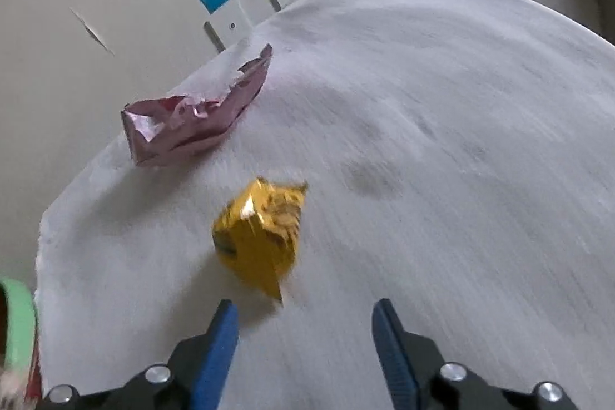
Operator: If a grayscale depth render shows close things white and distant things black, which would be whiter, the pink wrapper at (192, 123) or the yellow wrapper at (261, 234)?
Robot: The yellow wrapper
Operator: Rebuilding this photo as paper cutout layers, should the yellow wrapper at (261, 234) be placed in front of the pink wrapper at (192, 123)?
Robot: Yes
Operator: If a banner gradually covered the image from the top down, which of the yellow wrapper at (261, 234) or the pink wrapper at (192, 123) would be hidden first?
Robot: The pink wrapper
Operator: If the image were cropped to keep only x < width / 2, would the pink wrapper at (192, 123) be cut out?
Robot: No
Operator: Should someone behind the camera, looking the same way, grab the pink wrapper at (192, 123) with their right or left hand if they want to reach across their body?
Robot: Right
